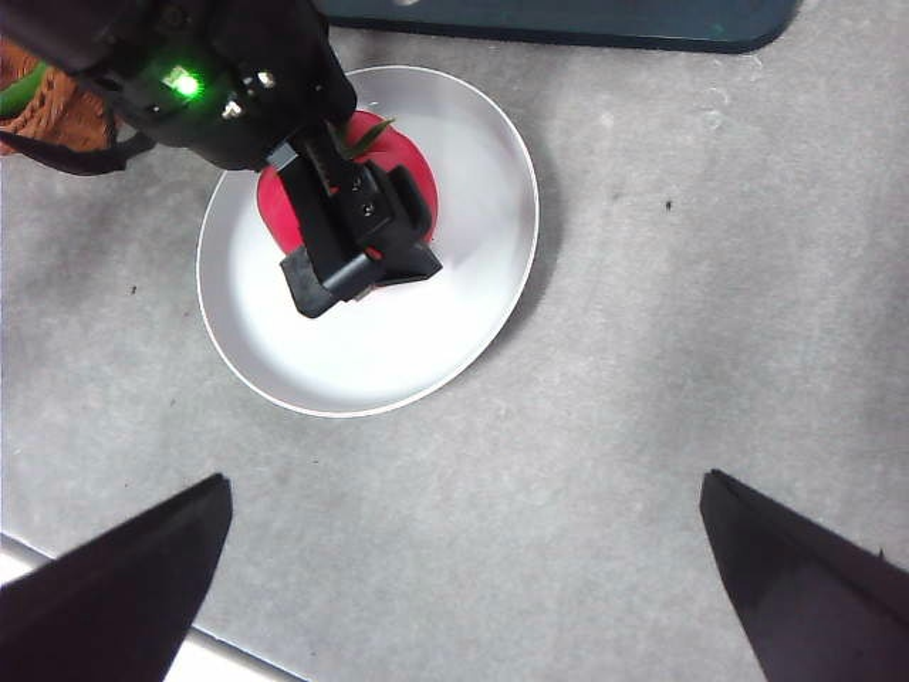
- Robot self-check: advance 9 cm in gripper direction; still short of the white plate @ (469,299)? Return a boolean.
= True
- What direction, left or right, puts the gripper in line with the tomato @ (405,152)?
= left
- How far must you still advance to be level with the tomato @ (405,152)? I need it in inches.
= 6.8
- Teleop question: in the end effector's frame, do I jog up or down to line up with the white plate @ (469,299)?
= down
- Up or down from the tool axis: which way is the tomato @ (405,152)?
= up
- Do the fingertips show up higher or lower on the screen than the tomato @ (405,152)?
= Lower
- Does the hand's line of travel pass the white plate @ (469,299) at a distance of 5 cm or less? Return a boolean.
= True
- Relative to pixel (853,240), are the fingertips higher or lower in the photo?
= Lower
